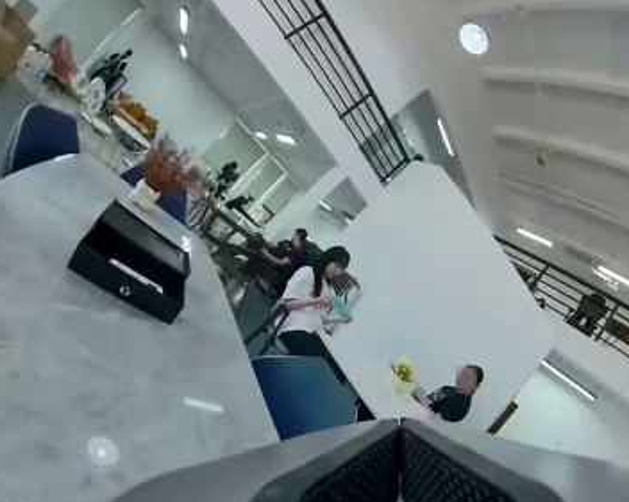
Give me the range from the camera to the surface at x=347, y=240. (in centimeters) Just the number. 437.5
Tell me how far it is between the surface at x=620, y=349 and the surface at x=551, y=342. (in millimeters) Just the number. 2214
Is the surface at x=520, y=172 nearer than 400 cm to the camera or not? no
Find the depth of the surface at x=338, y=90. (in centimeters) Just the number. 402.8
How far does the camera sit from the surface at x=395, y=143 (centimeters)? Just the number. 482.1
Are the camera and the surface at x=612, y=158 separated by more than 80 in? yes
